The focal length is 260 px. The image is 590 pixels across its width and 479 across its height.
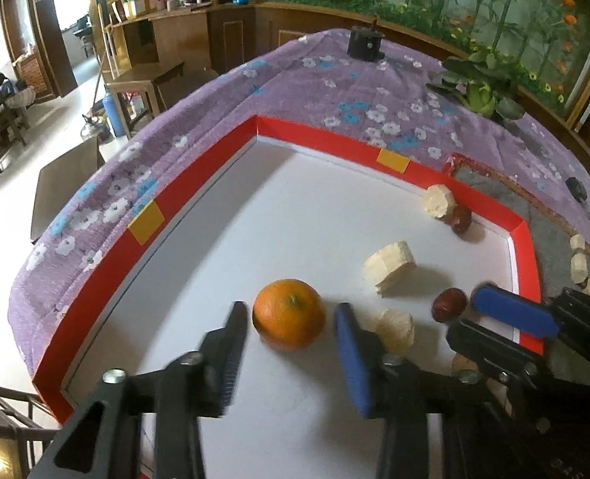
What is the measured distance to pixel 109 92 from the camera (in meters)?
1.100

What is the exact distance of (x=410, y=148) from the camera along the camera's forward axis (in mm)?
249

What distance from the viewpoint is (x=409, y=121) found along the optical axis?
28.2cm

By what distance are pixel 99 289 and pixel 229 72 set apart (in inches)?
12.53

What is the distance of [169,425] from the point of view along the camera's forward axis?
47 mm

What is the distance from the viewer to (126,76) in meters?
0.986

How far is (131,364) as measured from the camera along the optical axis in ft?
0.360

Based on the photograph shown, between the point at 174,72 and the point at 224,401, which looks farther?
the point at 174,72

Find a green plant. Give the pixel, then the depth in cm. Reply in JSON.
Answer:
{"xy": [482, 93], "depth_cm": 30.0}

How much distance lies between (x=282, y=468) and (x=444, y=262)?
161 mm

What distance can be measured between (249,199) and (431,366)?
15.9 cm

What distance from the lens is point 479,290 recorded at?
0.123m

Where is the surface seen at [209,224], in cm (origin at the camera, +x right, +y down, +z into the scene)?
(-5.6, -1.0, 16.7)

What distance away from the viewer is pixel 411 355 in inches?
4.86

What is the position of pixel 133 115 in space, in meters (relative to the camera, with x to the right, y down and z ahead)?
(-1.026, -0.809, 1.326)

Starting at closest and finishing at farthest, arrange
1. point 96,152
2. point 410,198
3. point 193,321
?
point 193,321 → point 410,198 → point 96,152

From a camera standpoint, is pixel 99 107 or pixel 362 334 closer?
pixel 362 334

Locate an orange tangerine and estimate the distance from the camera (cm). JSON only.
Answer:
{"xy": [288, 313], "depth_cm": 10.2}

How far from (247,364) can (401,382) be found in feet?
0.260
